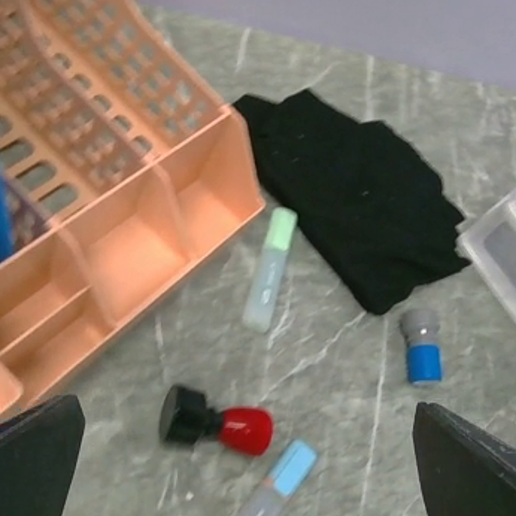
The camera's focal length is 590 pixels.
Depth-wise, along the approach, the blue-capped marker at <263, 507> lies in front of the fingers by 9cm.
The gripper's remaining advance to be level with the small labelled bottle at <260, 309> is 24cm.
